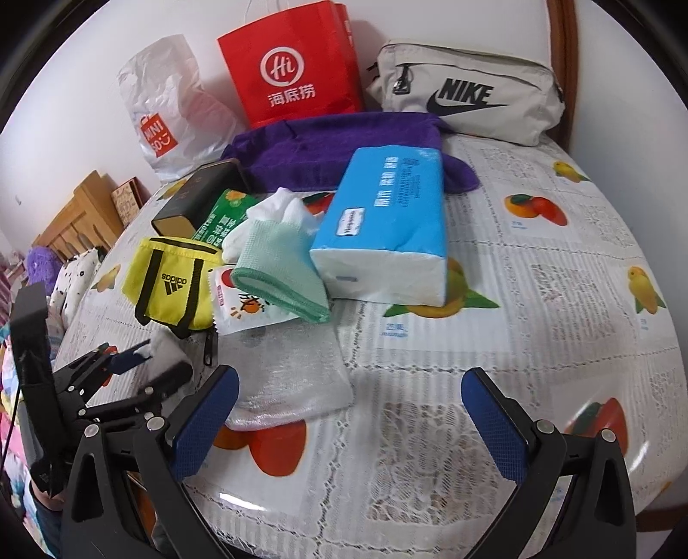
Operator: Given 20 cm, is pixel (262, 480) nearer the camera than that?
a: Yes b: No
Robot: a
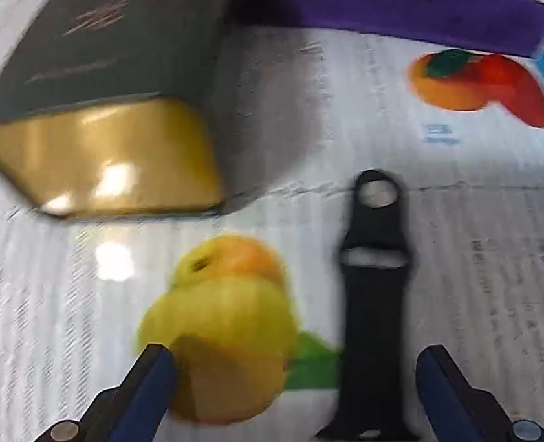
Operator: Given 7 cm, is pixel (405, 27) nearer the camera than that?
a: No b: Yes
Robot: a
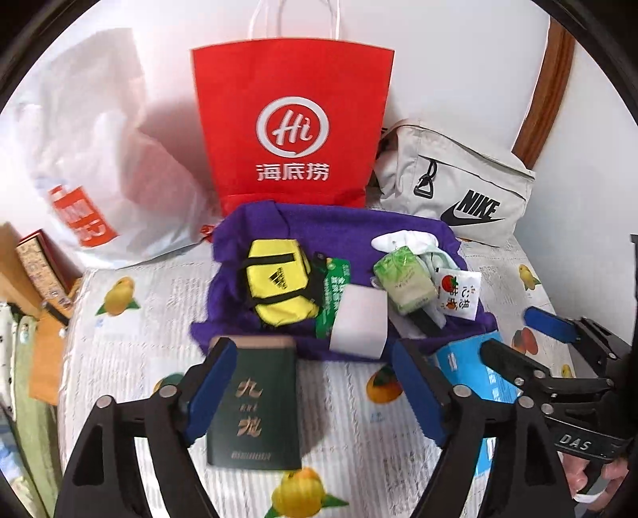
Operator: Given 54 cm, is pixel (139, 336) nearer the camera than that?
a: No b: Yes
Robot: b
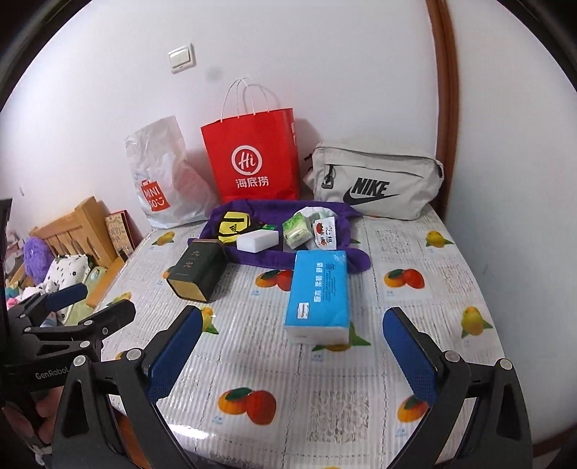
Operator: Given 70 cm, is pixel (152, 313) nearer the camera than that?
a: Yes b: No
Robot: a
